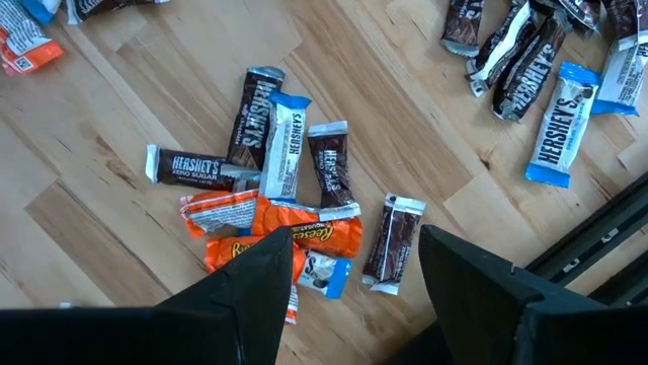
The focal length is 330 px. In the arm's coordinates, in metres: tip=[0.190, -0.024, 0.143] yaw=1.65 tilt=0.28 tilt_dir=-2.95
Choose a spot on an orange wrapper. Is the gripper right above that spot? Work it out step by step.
Orange wrapper: at (331, 237)
Spot straight below the gripper: (349, 192)
Offset right in the image ≈ -0.014 m
Offset up in the image ≈ -0.036 m
Image right, in the arm's axes = (cos(yaw), sin(yaw)) = (cos(1.65), sin(1.65)) = (-0.079, 0.997)
Image up, in the arm's axes = (-sin(yaw), cos(yaw)) = (-0.997, -0.079)
Move = offset right × image right + offset up × image up = -0.014 × (-0.079, 0.997) + (-0.036) × (-0.997, -0.079) = (0.037, -0.011) m
Goal = tip + move = (0.190, -0.024) + (0.037, -0.011) = (0.227, -0.035) m
Length of the move = √(0.037² + (-0.011)²) = 0.039 m
Lined up (within 0.02 m)? 0.039 ≥ 0.02, so no
